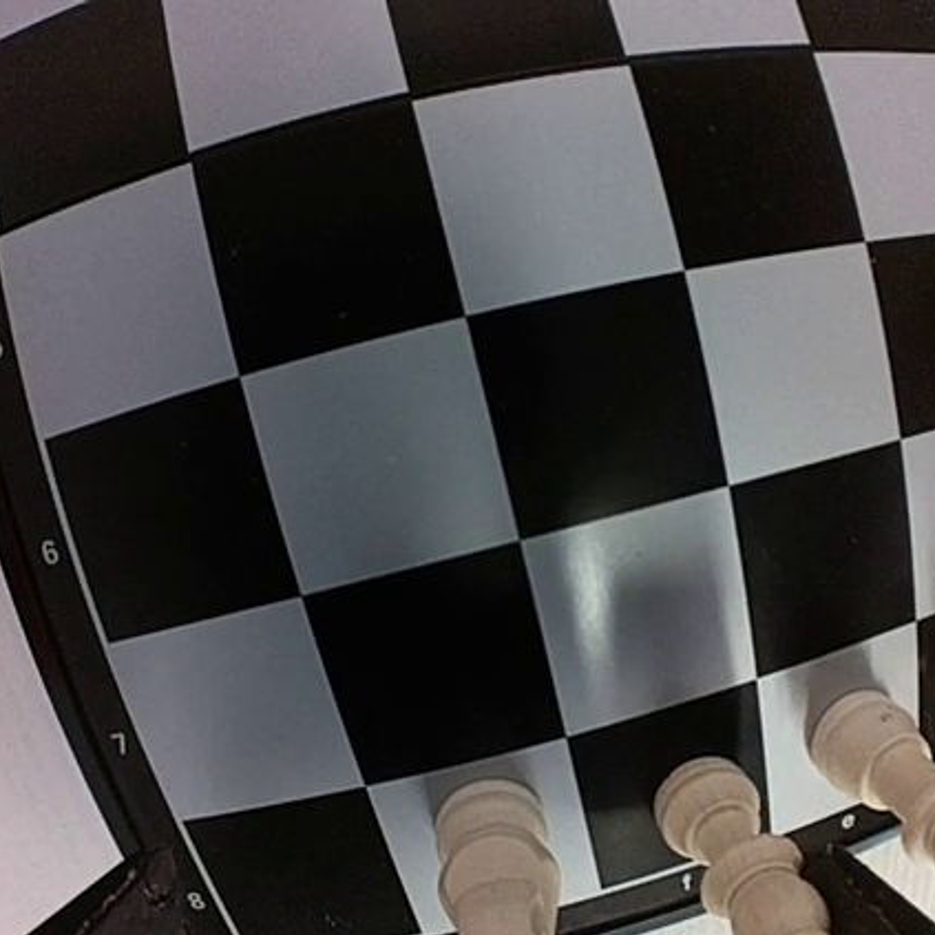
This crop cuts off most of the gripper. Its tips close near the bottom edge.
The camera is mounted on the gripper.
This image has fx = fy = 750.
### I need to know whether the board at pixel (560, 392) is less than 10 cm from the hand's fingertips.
yes

